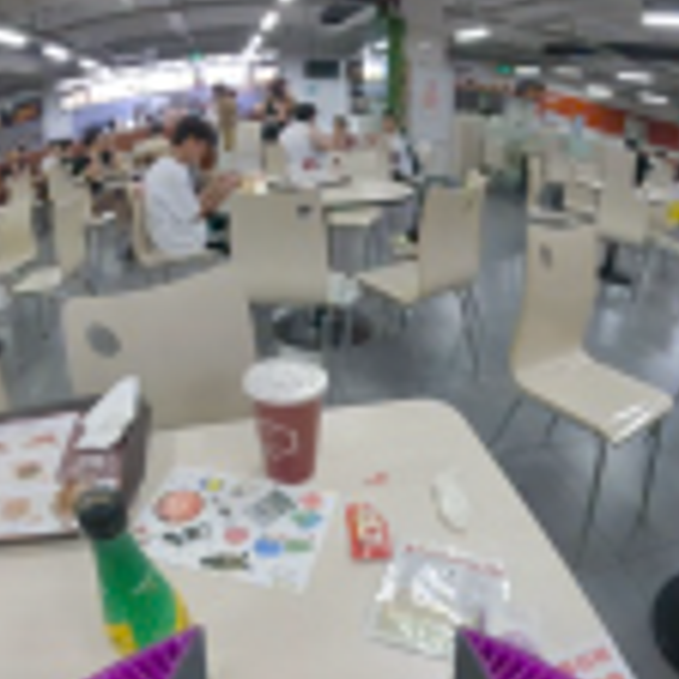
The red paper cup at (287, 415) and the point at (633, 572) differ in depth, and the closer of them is the red paper cup at (287, 415).
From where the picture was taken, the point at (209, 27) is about 6.63 meters away.
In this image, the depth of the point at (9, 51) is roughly 5.31 meters.
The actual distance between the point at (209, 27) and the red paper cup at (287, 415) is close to 7.96 meters.
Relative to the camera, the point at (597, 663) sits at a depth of 0.36 meters.
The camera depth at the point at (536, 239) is 1.35 meters.
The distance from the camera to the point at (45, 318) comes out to 3.46 meters.
